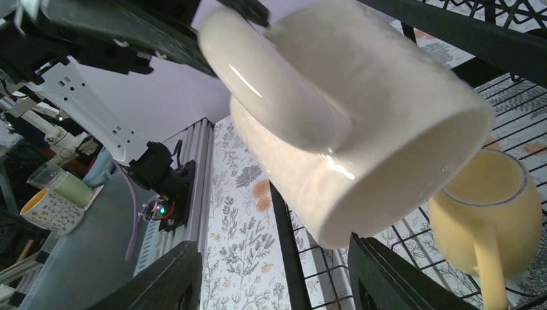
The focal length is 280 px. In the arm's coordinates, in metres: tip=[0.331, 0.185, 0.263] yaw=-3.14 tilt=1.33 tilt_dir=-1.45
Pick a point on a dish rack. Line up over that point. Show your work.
Dish rack: at (495, 28)
Going straight down, the gripper lands: below the image
Offset right in the image ≈ 0.111 m
Offset up in the image ≈ 0.089 m
Image right, in the arm's axes = (cos(yaw), sin(yaw)) = (cos(-3.14), sin(-3.14)) = (-1.000, -0.002)
Image up, in the arm's axes = (-sin(yaw), cos(yaw)) = (0.002, -1.000)
Move = offset right × image right + offset up × image up = 0.111 × (-1.000, -0.002) + 0.089 × (0.002, -1.000) = (-0.111, -0.089) m
New position = tip + move = (0.331, 0.185) + (-0.111, -0.089) = (0.220, 0.096) m
Distance to move = √((-0.111)² + (-0.089)²) = 0.142 m
Lined up before moving (within 0.02 m)? 0.142 ≥ 0.02, so no
